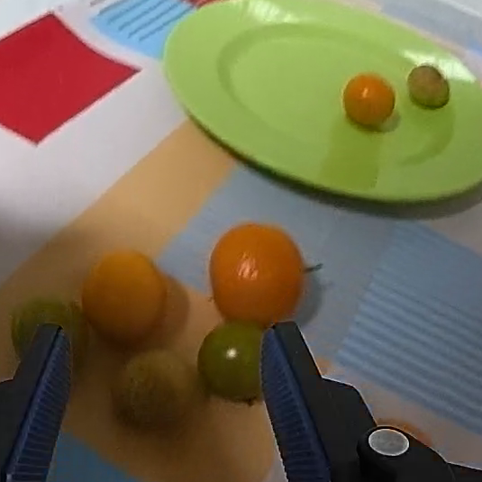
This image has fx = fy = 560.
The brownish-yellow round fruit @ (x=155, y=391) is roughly 28 mm across.
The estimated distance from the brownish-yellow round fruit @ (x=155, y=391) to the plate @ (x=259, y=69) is 231 mm.
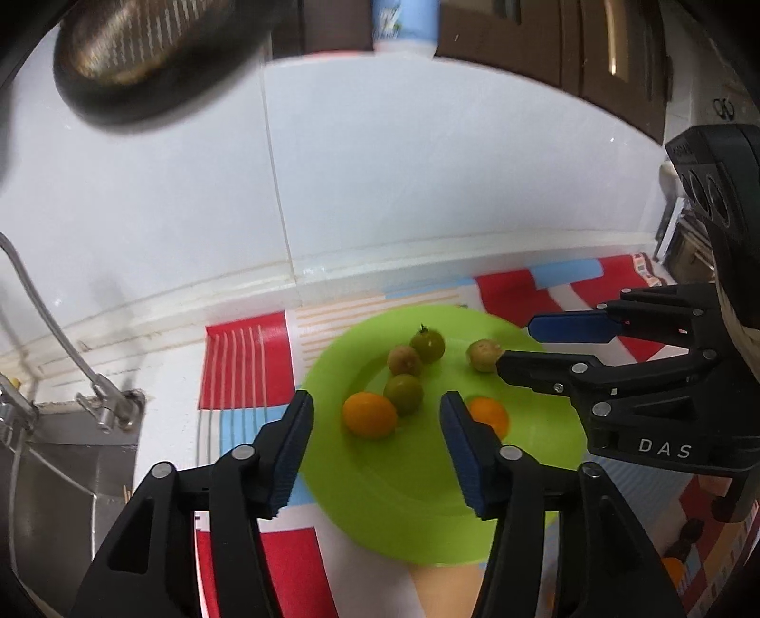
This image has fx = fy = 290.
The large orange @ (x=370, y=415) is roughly 37 mm across.
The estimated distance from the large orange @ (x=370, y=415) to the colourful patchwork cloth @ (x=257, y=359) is 124 mm.
